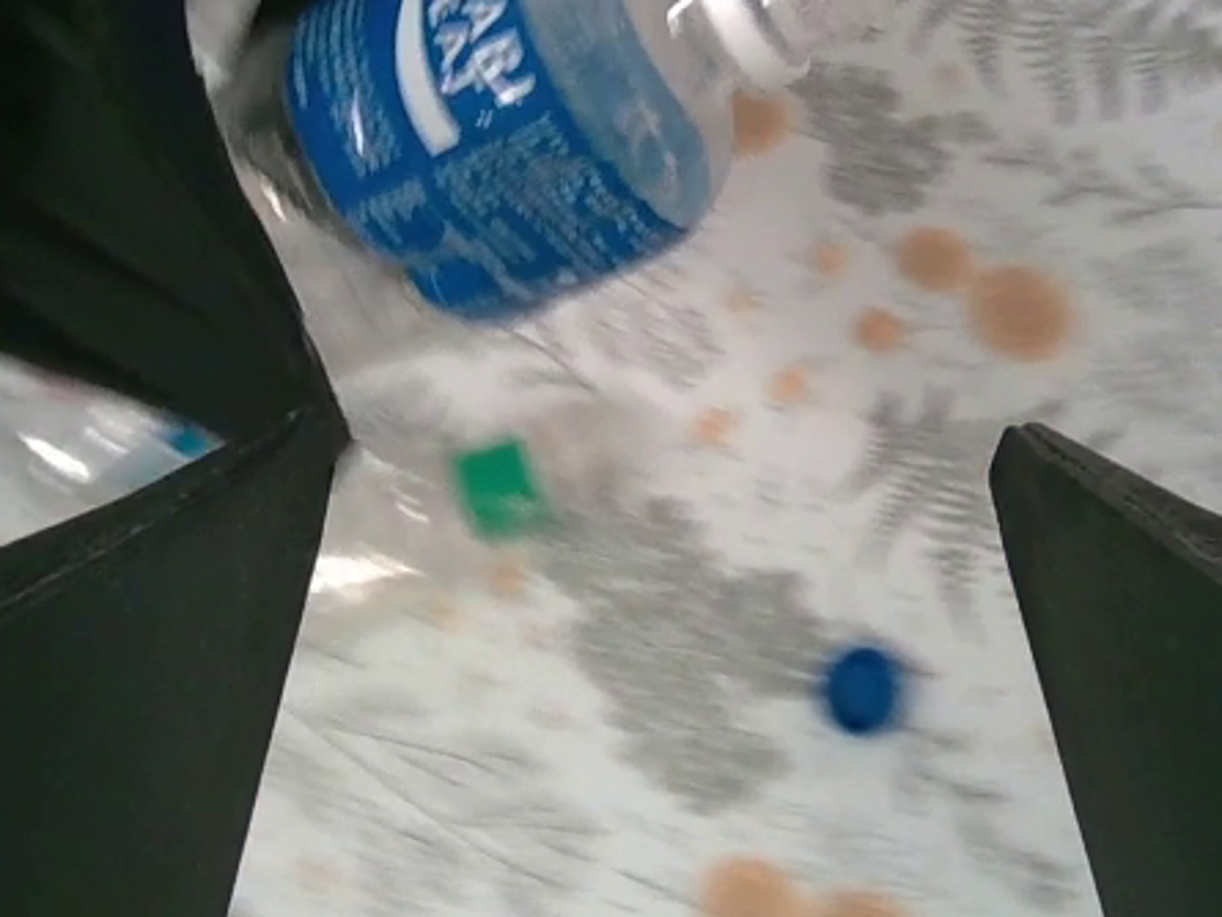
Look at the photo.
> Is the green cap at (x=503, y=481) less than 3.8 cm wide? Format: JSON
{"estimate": true}
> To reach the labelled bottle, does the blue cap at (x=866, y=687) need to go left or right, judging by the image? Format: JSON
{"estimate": "left"}
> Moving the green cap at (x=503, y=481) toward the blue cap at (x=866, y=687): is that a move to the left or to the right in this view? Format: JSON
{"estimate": "right"}
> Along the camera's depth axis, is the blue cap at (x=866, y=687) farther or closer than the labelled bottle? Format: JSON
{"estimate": "farther"}
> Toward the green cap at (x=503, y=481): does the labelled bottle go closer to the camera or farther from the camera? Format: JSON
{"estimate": "farther"}
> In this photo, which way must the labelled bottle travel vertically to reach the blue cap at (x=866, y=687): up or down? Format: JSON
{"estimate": "down"}
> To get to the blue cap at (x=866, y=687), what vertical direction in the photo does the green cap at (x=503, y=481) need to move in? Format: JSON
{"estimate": "down"}
